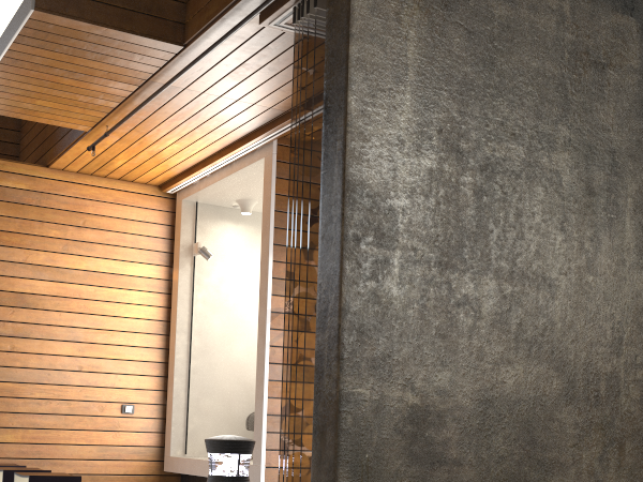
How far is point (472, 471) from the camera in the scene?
3.02 metres

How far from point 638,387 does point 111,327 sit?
20.3 feet

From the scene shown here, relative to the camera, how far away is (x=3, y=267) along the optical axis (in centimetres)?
839

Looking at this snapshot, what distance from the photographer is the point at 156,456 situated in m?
8.81

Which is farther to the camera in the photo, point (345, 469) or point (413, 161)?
point (413, 161)

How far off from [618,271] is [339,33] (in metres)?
1.35

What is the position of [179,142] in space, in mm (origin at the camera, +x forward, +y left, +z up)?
(7914, 1168, 798)

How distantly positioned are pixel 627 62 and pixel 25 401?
6304 mm

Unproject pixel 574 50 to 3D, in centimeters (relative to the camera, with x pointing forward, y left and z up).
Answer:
(355, -91, 68)

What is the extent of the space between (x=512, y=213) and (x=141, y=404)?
6.26 m

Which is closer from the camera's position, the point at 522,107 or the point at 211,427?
the point at 522,107

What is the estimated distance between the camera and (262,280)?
24.6ft

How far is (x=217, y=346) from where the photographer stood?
9.12 metres

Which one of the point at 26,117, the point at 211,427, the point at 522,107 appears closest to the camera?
the point at 522,107

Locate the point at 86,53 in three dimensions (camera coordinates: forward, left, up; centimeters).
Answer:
(613, 149, 118)

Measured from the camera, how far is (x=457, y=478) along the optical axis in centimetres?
299

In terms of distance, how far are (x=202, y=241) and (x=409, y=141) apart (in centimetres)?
630

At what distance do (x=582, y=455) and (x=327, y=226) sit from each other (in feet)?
4.03

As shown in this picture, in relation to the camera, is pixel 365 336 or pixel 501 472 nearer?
pixel 365 336

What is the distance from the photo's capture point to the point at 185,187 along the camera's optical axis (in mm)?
9076

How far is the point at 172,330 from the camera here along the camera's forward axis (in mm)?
9019

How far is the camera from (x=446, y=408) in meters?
3.01

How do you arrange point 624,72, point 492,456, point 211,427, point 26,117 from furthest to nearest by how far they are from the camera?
point 211,427
point 26,117
point 624,72
point 492,456
